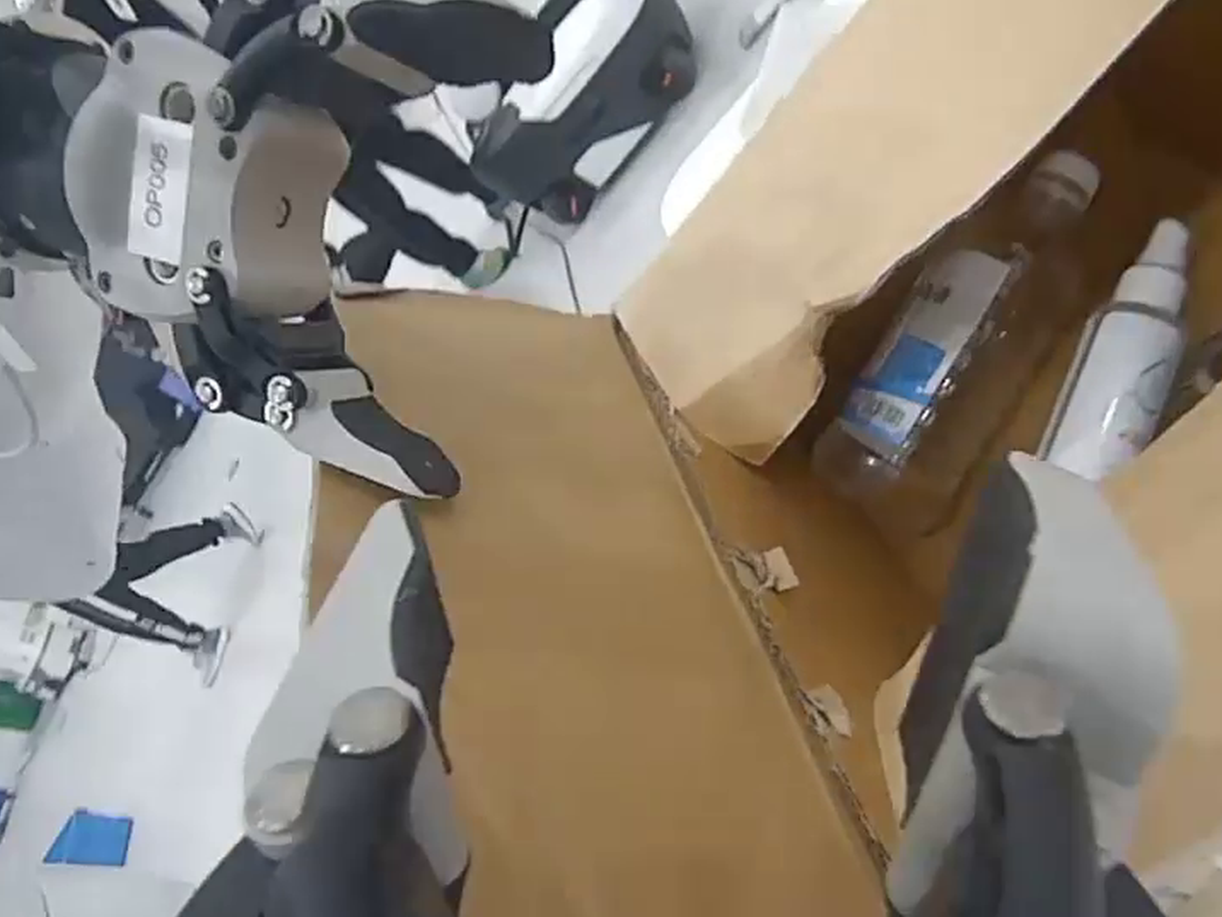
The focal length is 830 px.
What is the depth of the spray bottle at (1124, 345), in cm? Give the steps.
True size ≈ 3.8 cm
Edge pixels: (1087, 331), (1178, 367)
Size in pixels = √((1178 - 1087)² + (367 - 331)²) = 98 px
Depth = focal length · true size / size in pixels = 830 · 3.8 / 98 = 32.2 cm
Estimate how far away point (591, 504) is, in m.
0.263
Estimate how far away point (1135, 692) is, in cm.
8.7
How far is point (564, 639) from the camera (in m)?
0.218
